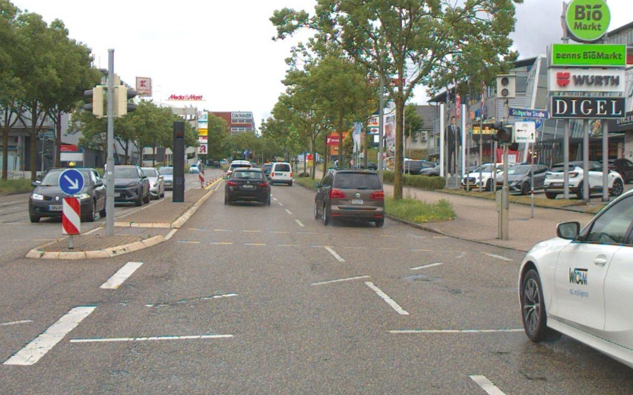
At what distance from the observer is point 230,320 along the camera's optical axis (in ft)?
30.8

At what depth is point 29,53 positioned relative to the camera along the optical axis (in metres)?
51.8

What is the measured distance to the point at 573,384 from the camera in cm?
676

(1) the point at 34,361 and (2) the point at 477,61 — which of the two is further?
(2) the point at 477,61

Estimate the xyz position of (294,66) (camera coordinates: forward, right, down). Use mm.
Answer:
(55789, -1350, -7705)

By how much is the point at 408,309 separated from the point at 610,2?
29.3 m

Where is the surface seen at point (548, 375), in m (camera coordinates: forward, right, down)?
(7.08, 1.77, 1.29)

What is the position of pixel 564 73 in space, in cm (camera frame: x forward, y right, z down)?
(3699, 997, -477)

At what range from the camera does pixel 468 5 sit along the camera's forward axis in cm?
3383

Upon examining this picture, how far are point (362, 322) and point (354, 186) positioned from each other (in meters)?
16.5

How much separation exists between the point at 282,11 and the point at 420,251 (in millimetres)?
19576

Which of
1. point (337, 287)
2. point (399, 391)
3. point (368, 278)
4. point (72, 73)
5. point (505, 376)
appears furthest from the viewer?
point (72, 73)

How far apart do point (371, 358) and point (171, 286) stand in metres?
4.95

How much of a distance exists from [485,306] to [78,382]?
5465 millimetres

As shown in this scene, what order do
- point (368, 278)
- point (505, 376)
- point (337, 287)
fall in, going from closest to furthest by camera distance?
point (505, 376) → point (337, 287) → point (368, 278)

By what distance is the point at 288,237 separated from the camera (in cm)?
2064

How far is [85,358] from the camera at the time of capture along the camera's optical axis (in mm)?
7212

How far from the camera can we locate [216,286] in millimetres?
11852

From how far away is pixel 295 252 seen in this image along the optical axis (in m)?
17.5

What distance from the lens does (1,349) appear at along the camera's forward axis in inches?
298

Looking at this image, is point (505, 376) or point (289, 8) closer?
point (505, 376)

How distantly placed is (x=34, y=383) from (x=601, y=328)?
13.7 feet

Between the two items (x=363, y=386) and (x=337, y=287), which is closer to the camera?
(x=363, y=386)
